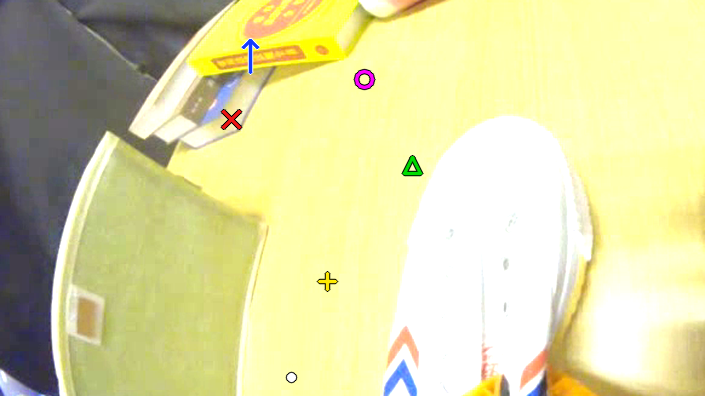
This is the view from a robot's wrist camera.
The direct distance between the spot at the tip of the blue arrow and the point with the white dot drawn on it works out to forty-three centimetres.
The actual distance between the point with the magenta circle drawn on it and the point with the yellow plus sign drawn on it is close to twenty-three centimetres.
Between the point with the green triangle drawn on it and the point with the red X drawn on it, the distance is thirty-five centimetres.
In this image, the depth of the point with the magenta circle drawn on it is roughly thirty-eight centimetres.
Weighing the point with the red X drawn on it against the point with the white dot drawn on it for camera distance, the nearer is the point with the white dot drawn on it.
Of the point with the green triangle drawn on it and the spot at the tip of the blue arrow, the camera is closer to the point with the green triangle drawn on it.
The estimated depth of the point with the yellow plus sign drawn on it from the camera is twenty-eight centimetres.
